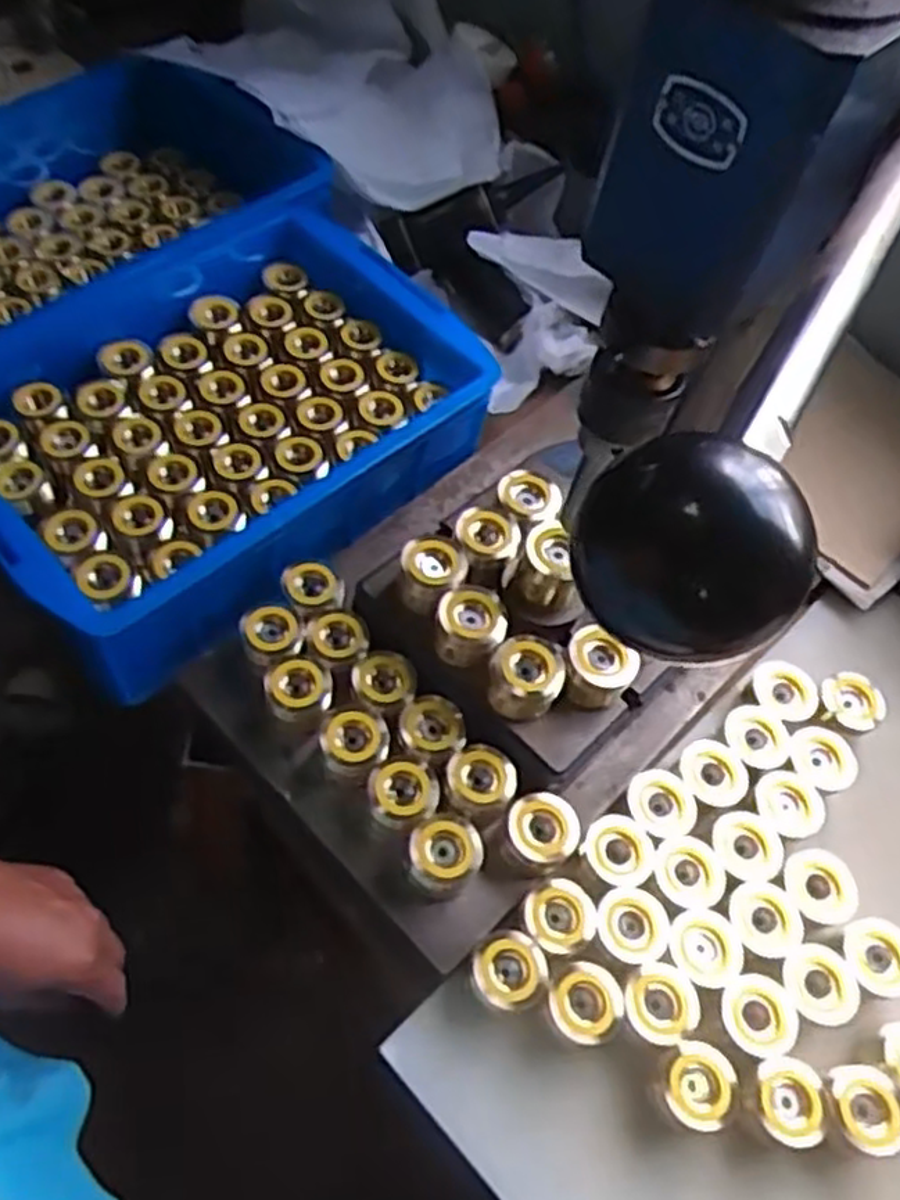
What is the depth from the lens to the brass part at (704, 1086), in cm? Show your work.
Edge pixels: (700, 1041), (700, 1132)
Real size across the view ≈ 4.9 cm
Apparent size = 1132 - 1041 = 91 px
Focal length ≈ 900 px
Distance = focal length × real size / apparent size = 900 × 4.9 / 91 = 48.5 cm
